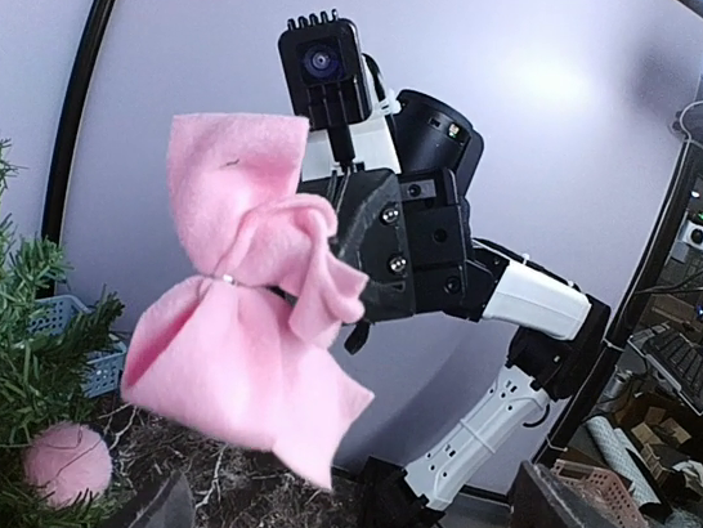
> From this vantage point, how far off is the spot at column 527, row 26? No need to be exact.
About 0.54 metres
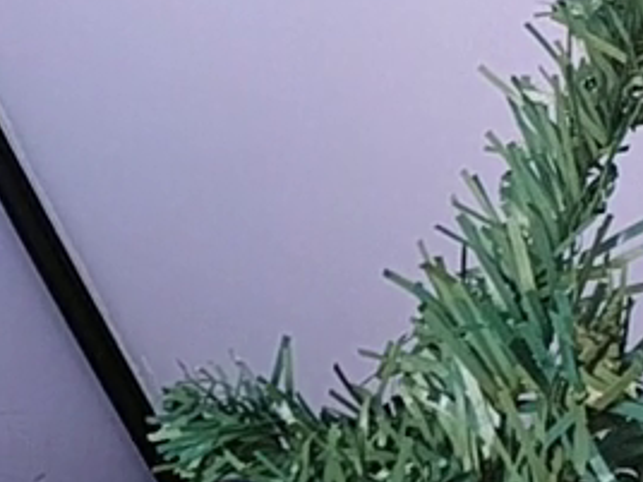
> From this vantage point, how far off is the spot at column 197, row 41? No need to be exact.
About 0.70 metres
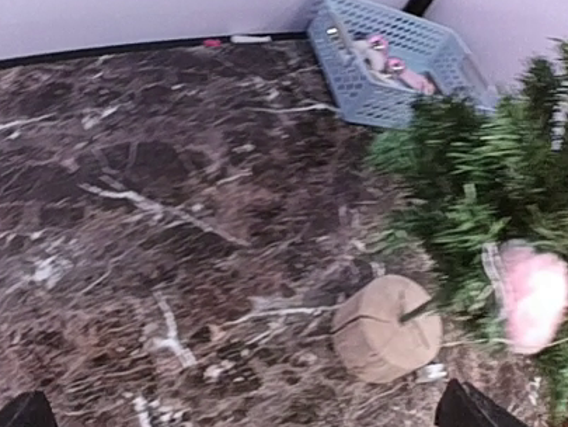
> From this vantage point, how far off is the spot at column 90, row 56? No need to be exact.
About 0.50 metres
